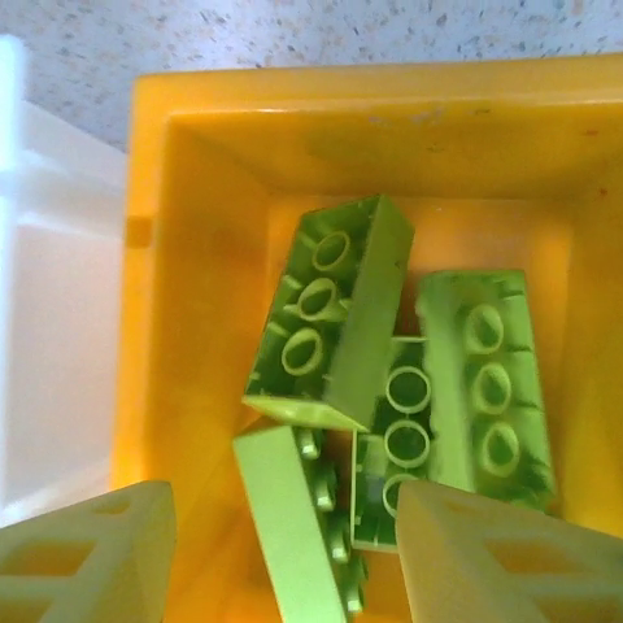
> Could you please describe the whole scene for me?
The camera looks down into a yellow-orange bin holding four green toy building bricks, some of them showing their hollow undersides. Two gripper fingers reach in from the bottom corners of the view. A white, translucent-looking object stands to the left of the bin, and a pale speckled surface is visible at the top.
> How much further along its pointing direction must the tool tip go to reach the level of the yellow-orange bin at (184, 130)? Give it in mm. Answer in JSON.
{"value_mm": 51}
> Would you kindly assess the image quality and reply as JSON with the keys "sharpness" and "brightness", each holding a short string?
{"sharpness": "somewhat soft and blurry", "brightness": "well lit"}
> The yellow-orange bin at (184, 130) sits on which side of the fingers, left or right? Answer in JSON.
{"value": "left"}
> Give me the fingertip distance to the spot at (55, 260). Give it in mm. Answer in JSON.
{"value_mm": 89}
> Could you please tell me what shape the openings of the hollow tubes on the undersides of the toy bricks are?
Round, like rings
